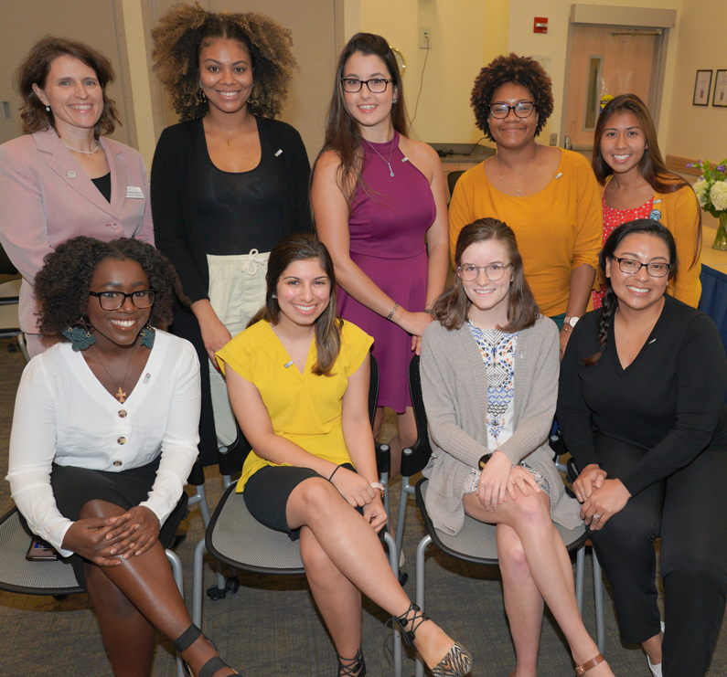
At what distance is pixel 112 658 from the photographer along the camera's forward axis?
1.65m

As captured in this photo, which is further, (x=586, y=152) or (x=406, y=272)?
(x=586, y=152)

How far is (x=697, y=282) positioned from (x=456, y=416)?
1.17 m

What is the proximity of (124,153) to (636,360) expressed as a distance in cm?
190

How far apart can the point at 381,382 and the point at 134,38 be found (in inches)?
147

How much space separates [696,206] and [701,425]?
3.12ft

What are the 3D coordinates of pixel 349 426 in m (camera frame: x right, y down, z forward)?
(-0.05, 0.29, 2.03)

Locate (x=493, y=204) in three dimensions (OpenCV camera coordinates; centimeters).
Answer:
(49, -51, 234)

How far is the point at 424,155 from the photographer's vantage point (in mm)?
2287

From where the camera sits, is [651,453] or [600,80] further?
[600,80]

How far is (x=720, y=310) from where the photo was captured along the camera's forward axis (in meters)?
3.06

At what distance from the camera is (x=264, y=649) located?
2.06 metres

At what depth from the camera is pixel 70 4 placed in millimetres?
4445

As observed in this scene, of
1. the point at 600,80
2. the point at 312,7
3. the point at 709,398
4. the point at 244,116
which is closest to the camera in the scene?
the point at 709,398

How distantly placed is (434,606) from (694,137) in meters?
5.93

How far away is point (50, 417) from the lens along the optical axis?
1.75m

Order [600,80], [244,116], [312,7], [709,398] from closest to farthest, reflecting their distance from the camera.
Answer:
[709,398] → [244,116] → [312,7] → [600,80]

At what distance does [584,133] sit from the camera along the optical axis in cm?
685

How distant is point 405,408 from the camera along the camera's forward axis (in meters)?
2.37

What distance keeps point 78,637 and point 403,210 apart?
1870 mm

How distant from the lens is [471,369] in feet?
6.50

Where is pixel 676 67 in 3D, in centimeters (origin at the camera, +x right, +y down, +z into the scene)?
(335, -291, 657)

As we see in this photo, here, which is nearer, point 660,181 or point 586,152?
point 660,181
